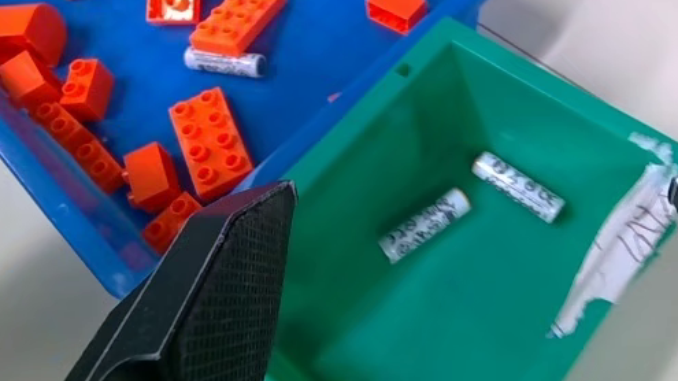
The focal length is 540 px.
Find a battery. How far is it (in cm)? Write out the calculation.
Pixel: (488, 166)
Opposite edges: (477, 159), (558, 213)
Size in the image = √((558 − 477)² + (213 − 159)²) = 97 px
Actual size ≈ 4.5 cm
Depth = focal length × actual size ÷ size in the image = 540 × 4.5 ÷ 97 = 25.1 cm
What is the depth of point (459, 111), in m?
0.25
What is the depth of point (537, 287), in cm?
23.5
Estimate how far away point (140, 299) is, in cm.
6.2
